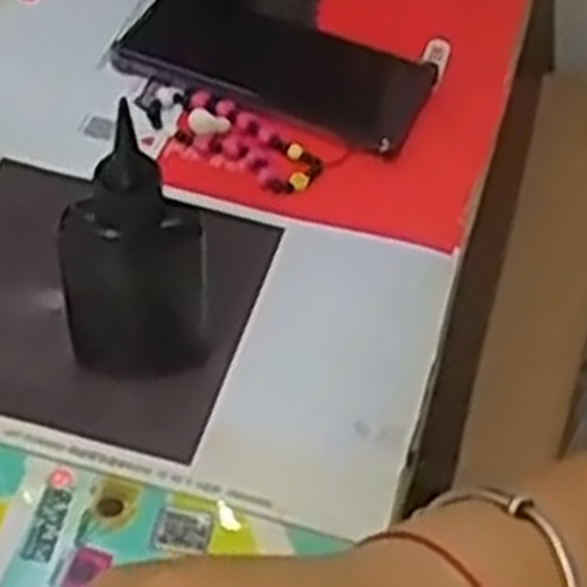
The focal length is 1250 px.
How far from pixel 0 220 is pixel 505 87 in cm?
27.7

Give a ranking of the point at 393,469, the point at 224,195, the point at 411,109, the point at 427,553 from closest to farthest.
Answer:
the point at 427,553, the point at 393,469, the point at 224,195, the point at 411,109

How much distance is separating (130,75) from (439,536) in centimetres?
39.8

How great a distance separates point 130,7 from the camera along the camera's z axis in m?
0.701

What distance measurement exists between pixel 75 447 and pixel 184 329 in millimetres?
67

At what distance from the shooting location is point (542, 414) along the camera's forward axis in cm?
82.7

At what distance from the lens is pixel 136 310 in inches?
20.97

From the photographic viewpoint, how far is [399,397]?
1.785ft

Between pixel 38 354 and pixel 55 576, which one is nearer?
pixel 55 576

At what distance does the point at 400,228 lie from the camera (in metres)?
0.608

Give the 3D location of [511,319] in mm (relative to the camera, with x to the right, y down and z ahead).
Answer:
(144, 17, 826)

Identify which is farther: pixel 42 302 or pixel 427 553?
pixel 42 302

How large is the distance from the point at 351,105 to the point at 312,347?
6.54 inches

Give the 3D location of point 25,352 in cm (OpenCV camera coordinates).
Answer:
(-11.4, 2.5, 54.4)

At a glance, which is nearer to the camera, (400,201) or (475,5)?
(400,201)

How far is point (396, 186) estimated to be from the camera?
62.9 centimetres

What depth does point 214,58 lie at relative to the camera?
682 millimetres

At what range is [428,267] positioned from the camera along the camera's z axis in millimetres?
590

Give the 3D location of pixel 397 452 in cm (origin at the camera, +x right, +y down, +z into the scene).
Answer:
(4.4, 6.6, 53.3)

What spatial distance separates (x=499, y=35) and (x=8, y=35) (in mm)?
277

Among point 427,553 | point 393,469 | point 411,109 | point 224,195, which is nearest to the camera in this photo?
point 427,553

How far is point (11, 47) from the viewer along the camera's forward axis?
0.679 metres

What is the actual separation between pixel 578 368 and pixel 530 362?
41mm
